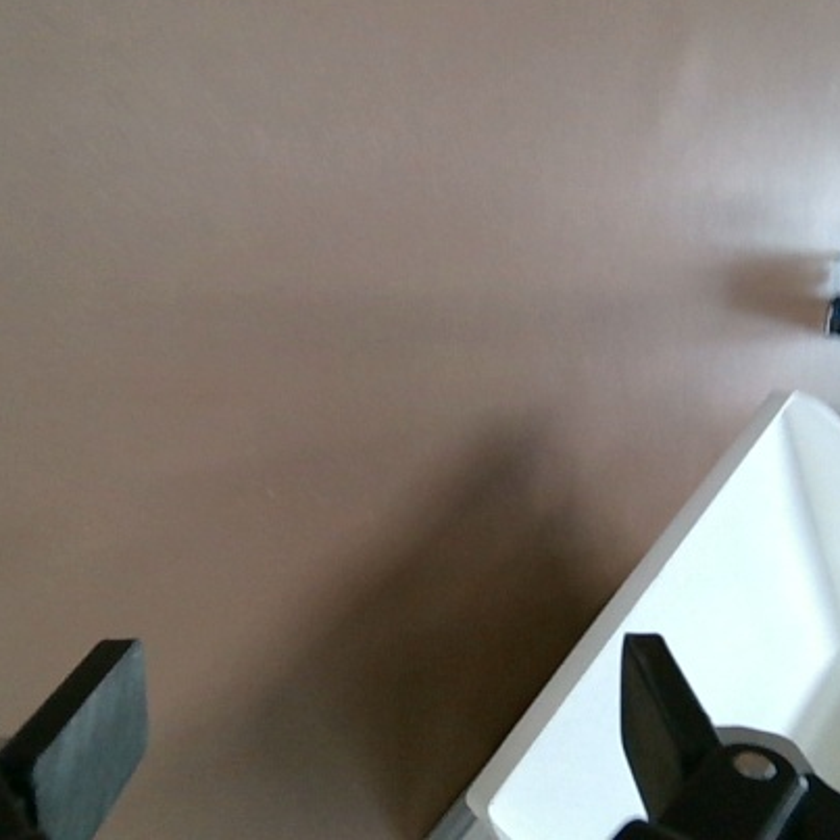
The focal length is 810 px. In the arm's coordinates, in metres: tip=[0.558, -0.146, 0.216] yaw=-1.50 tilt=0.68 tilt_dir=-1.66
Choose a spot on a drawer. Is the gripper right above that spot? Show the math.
Drawer: at (745, 655)
Going straight down, the gripper lands at: (81, 425)
Offset right in the image ≈ 0.307 m
Offset up in the image ≈ -0.168 m
Image right, in the arm's axes = (cos(yaw), sin(yaw)) = (cos(-1.50), sin(-1.50)) = (0.071, -0.997)
Image up, in the arm's axes = (-sin(yaw), cos(yaw)) = (0.997, 0.071)
Move = offset right * image right + offset up * image up = 0.307 * (0.071, -0.997) + (-0.168) * (0.997, 0.071) = (-0.146, -0.318) m
Goal = tip + move = (0.558, -0.146) + (-0.146, -0.318) = (0.412, -0.464) m
Length of the move = sqrt((-0.146)^2 + (-0.318)^2) = 0.350 m
Lined up (within 0.02 m)? 0.350 >= 0.02, so no
